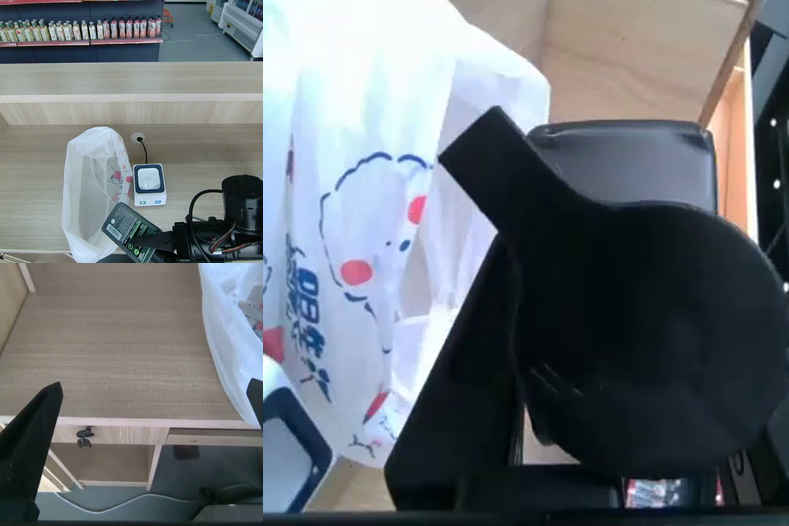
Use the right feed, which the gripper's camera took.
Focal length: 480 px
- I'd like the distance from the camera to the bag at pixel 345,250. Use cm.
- Approximately 20.7 centimetres.
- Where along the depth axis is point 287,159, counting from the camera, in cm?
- Approximately 19.7 centimetres.
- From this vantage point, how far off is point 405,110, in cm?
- Approximately 18.4 centimetres.
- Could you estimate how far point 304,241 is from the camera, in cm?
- Approximately 21.8 centimetres.
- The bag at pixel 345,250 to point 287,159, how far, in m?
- Approximately 0.042 metres.
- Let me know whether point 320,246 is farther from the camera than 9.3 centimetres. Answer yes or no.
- Yes.
